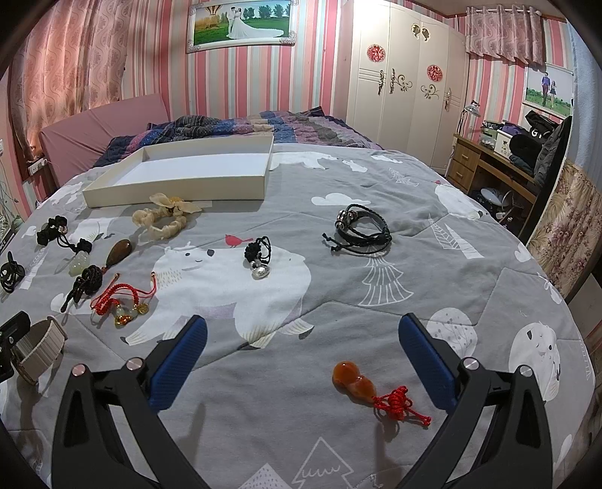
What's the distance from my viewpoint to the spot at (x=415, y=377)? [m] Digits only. 0.13
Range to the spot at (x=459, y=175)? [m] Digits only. 1.91
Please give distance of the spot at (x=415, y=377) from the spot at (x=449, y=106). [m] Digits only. 3.20
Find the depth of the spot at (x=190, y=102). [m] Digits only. 2.34
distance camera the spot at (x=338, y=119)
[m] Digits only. 2.40
